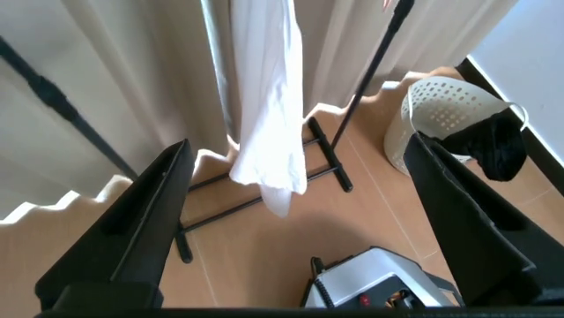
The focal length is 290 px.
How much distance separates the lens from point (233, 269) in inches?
45.94

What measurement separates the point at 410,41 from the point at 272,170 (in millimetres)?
1106

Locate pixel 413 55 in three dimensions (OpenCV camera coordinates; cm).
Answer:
(65.9, -50.6, 139.6)

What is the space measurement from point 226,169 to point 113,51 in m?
0.744

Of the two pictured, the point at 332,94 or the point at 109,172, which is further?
the point at 332,94

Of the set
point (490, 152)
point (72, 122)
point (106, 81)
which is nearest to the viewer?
point (72, 122)

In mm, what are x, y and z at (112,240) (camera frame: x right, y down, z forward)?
(-69, 34, 119)

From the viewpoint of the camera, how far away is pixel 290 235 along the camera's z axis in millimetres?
1235

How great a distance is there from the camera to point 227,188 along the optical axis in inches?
51.19

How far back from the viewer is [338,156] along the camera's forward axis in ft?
4.577

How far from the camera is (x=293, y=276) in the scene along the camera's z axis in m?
1.170

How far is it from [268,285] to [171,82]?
835 mm

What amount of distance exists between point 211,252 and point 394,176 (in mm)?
897

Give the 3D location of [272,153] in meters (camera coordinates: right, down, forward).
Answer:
(-0.009, -0.009, 0.450)

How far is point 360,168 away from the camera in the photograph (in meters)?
1.377

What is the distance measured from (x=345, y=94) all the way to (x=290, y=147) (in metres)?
1.055

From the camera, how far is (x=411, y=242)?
1246 millimetres

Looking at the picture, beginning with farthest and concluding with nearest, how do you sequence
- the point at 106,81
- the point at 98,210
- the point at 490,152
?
the point at 98,210
the point at 490,152
the point at 106,81

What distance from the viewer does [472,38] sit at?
4.694 feet

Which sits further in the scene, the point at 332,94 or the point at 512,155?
the point at 332,94

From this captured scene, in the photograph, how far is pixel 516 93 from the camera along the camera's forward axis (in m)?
1.415

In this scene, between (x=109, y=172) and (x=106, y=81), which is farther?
(x=109, y=172)

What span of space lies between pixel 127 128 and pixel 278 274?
0.787 metres
